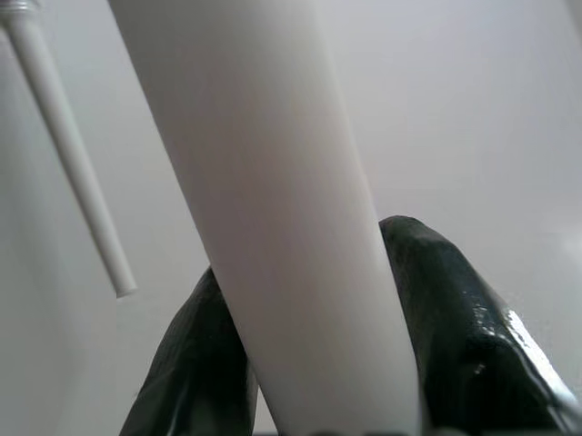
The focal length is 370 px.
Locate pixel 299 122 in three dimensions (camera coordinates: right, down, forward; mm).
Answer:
(1, -13, 54)

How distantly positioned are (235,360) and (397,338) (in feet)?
0.09

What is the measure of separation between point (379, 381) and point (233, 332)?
0.084 feet

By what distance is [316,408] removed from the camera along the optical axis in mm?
60

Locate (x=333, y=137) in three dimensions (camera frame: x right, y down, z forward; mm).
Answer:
(7, -12, 56)

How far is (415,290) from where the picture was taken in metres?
0.07

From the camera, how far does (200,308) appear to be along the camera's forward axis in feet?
0.21

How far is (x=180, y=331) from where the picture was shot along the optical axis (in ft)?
0.21

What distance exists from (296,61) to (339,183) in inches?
0.76

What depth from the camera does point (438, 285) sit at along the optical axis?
6.2 cm

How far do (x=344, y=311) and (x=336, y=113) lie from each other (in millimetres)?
31

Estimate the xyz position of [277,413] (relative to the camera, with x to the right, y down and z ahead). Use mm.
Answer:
(-2, 35, 64)

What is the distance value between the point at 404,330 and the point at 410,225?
0.99 inches

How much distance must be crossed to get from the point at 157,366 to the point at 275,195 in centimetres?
3.6

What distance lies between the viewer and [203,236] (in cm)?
6.1

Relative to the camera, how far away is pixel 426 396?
0.202 feet

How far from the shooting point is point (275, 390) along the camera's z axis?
2.46 inches

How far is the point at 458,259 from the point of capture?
0.07m
